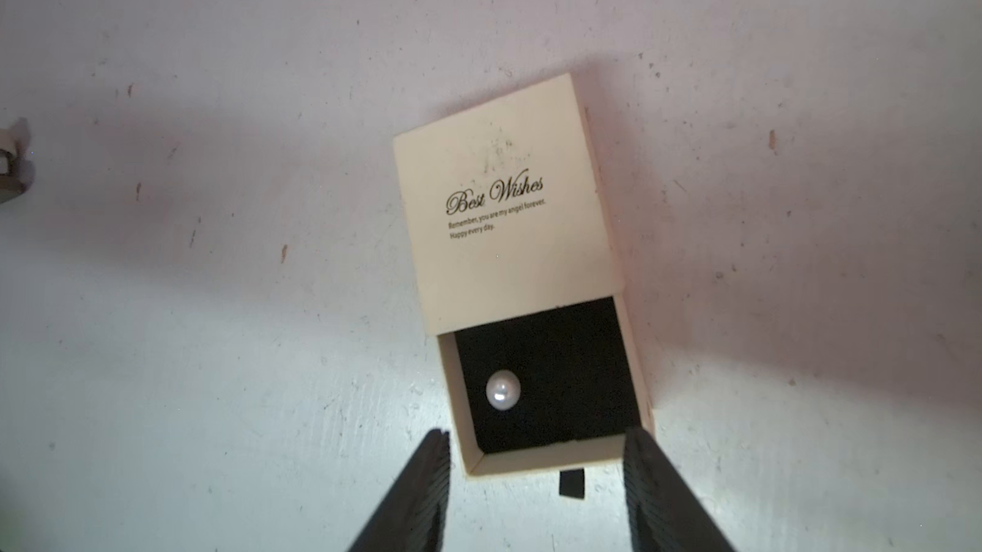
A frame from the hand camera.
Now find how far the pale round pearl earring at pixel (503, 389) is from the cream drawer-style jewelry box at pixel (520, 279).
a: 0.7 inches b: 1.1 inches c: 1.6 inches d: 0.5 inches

c

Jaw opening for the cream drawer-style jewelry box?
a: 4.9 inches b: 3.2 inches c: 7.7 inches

b

